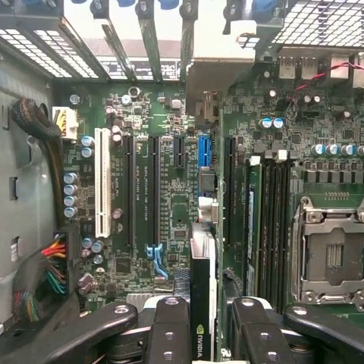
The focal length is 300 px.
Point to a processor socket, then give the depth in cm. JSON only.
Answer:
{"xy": [335, 258], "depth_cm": 25.5}

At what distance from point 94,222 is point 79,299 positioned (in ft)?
0.219

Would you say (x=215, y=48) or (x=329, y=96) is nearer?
(x=215, y=48)

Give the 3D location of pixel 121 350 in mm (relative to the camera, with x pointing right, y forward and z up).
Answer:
(-19, 92, -52)

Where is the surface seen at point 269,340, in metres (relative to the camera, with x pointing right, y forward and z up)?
(0.024, 0.081, -0.044)

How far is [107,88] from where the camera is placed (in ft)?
0.804

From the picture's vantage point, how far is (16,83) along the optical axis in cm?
19.1

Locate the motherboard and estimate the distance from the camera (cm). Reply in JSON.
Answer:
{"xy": [168, 206], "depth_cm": 25.0}

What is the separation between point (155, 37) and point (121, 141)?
0.101 meters

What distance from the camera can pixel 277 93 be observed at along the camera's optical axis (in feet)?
0.806

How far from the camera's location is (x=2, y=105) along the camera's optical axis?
6.89 inches

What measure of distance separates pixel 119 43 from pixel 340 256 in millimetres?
242

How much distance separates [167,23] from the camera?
143mm

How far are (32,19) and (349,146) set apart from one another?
0.772 ft

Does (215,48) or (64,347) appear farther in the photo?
(215,48)

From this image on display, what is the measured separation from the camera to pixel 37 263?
194mm

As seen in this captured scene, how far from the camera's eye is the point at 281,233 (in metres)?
0.249

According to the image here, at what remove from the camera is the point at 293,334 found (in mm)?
92

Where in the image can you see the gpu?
(203, 299)
